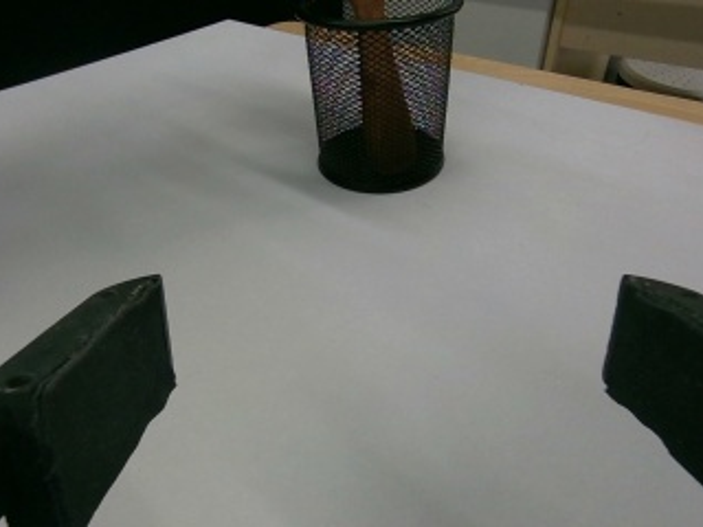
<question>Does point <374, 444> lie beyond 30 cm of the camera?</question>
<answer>No.</answer>
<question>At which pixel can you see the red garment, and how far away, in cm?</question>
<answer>I can't find the red garment in this picture.</answer>
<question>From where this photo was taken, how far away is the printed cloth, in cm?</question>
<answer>This image doesn't seem to have a printed cloth in it.</answer>
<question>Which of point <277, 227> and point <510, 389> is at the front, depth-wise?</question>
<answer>Point <510, 389> sits closer.</answer>
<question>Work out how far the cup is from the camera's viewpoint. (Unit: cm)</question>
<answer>I'd estimate 25.9 cm.</answer>
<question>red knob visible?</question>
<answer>No.</answer>
